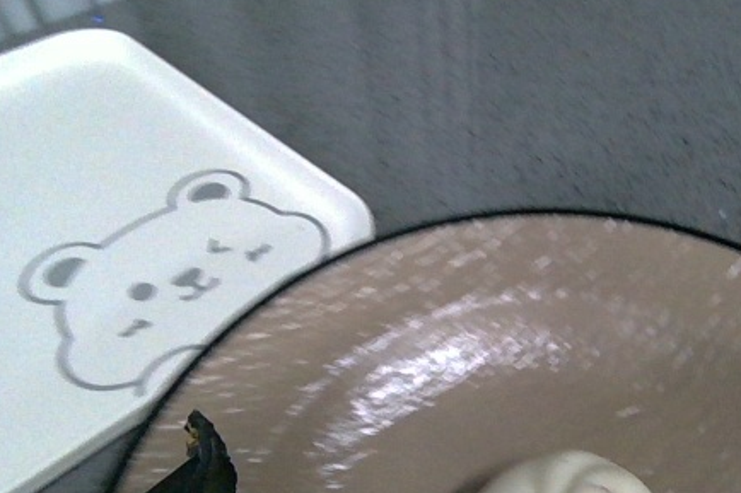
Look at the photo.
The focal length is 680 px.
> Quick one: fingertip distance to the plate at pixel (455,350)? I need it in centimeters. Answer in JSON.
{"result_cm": 10.7}
